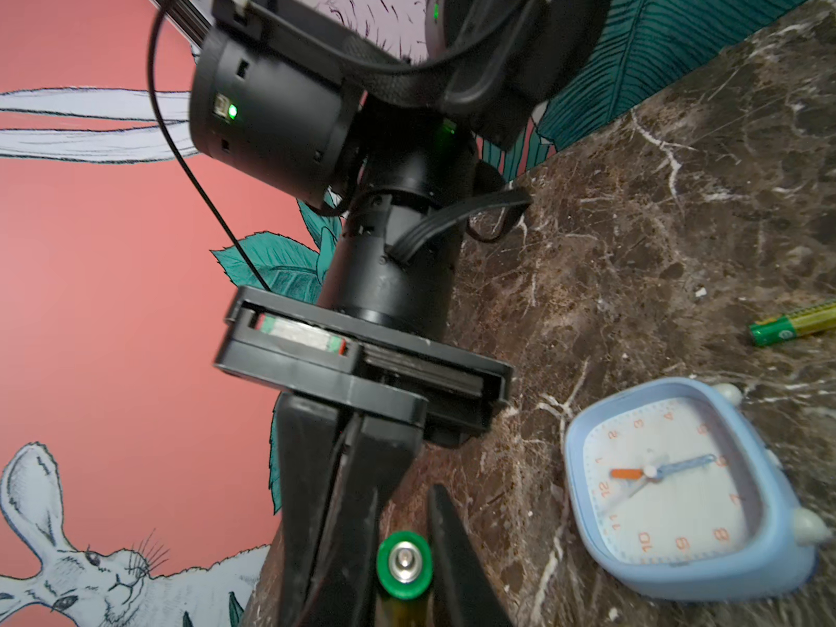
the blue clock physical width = 91 mm
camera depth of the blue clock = 176 mm
